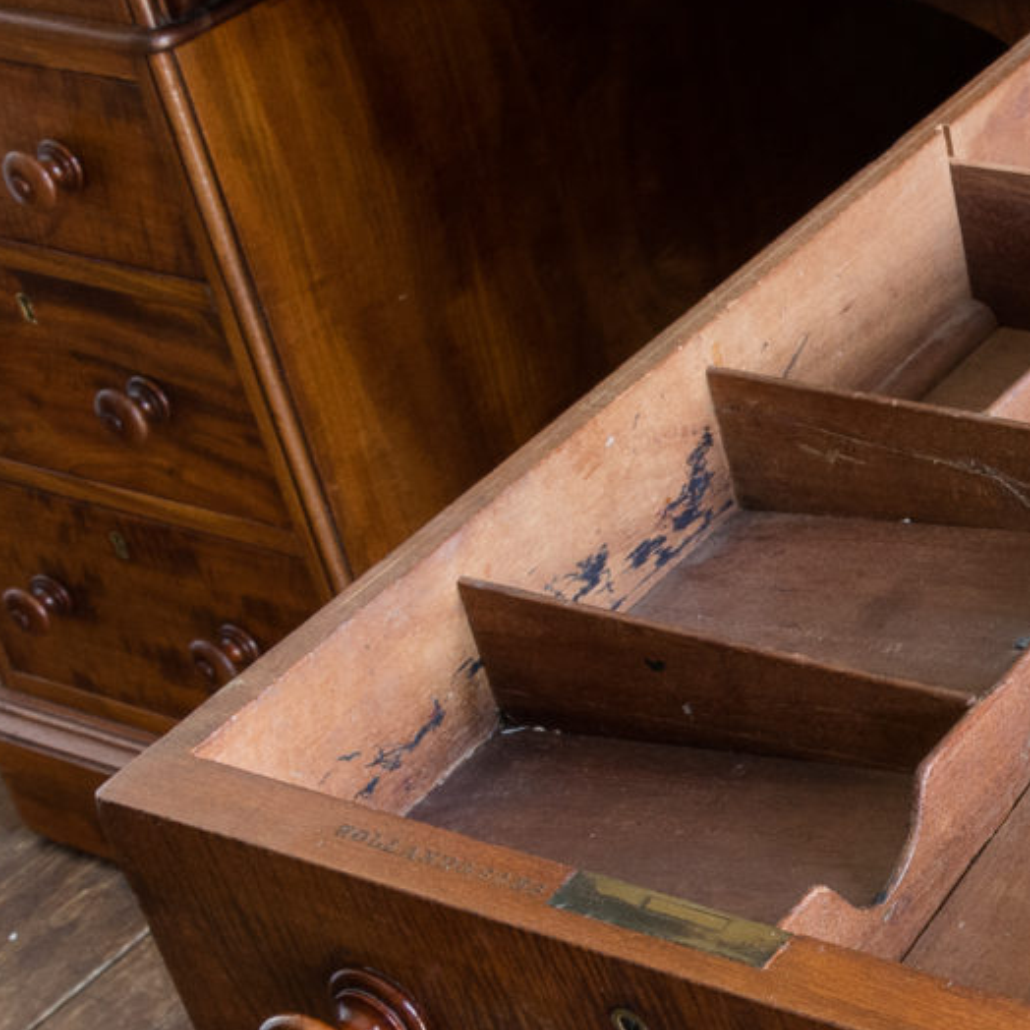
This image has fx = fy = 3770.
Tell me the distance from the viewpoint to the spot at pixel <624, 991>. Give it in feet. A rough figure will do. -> roughly 4 ft
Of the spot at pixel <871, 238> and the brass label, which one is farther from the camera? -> the spot at pixel <871, 238>
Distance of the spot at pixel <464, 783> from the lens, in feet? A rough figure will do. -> roughly 4 ft
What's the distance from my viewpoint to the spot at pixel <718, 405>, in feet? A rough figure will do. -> roughly 5 ft
